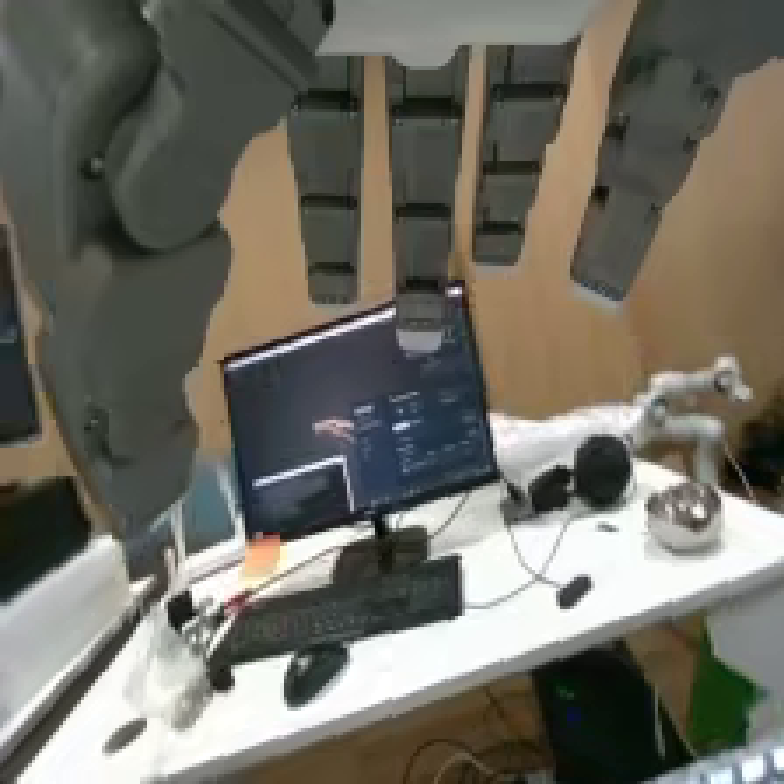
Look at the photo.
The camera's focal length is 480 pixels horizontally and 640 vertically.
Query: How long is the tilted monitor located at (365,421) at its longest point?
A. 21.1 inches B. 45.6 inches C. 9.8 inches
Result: A.
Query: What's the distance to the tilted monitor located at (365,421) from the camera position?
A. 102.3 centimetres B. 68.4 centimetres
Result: A.
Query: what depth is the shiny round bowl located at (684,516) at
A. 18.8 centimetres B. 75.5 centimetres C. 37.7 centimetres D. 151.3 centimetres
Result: B.
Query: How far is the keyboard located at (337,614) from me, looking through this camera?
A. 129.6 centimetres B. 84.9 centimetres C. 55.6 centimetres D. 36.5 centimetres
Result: B.
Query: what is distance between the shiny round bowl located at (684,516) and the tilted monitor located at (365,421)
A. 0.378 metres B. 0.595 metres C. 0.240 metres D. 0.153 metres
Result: B.
